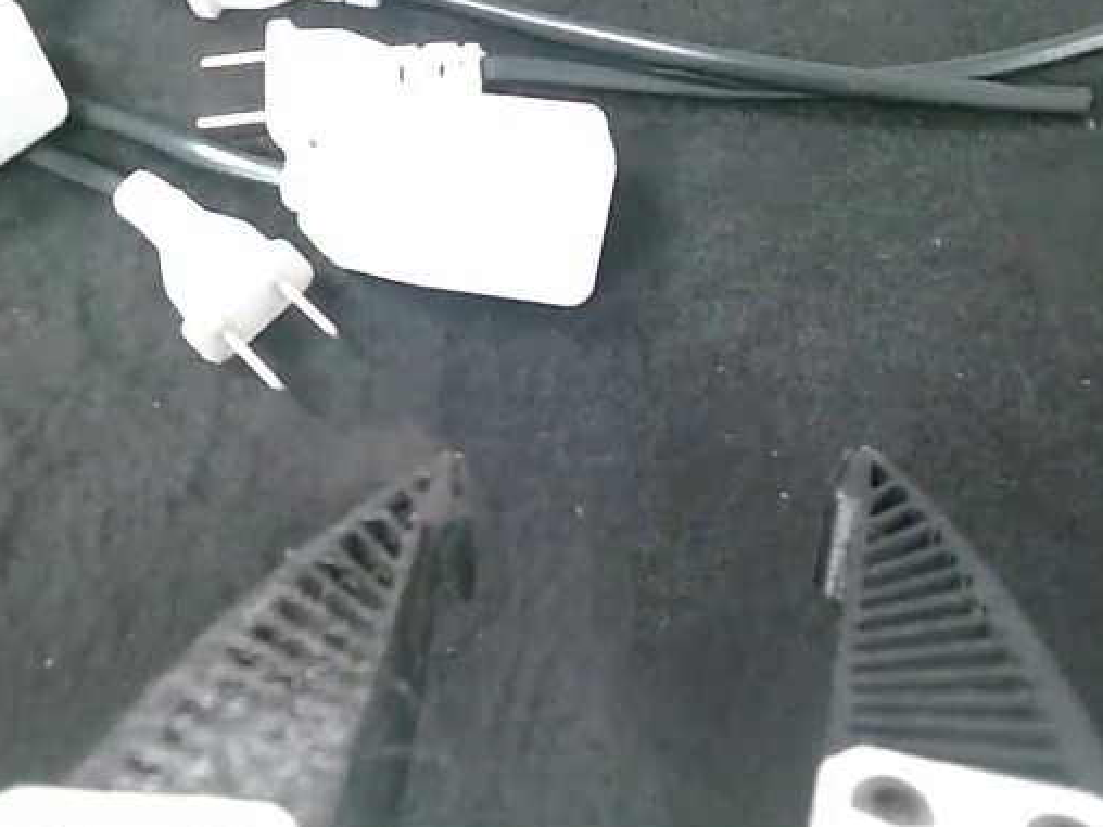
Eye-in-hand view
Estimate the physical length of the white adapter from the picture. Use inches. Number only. 2.3
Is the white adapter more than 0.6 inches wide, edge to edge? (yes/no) Yes.
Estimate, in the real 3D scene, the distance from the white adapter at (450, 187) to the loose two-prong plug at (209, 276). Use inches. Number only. 1.8
